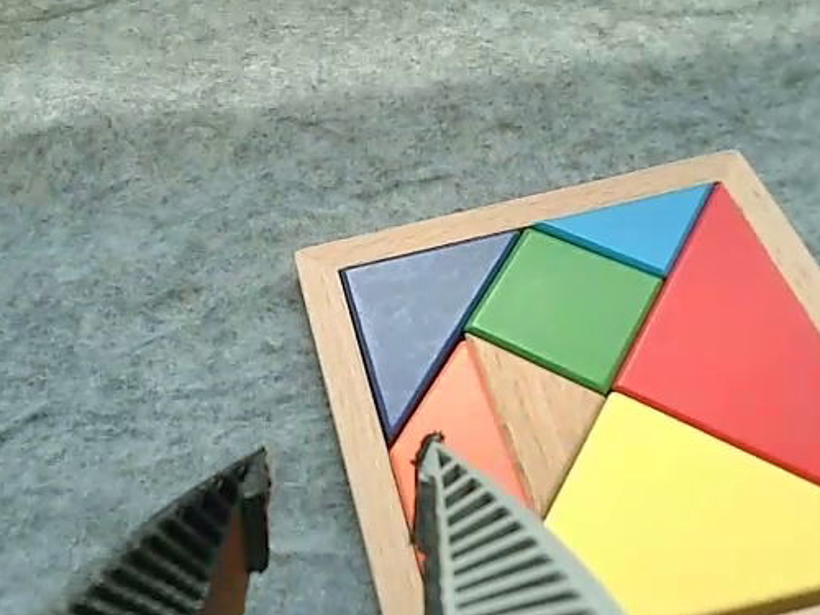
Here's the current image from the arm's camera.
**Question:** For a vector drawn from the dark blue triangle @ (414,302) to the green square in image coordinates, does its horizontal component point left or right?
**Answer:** right

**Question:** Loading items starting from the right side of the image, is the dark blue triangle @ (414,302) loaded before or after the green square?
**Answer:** after

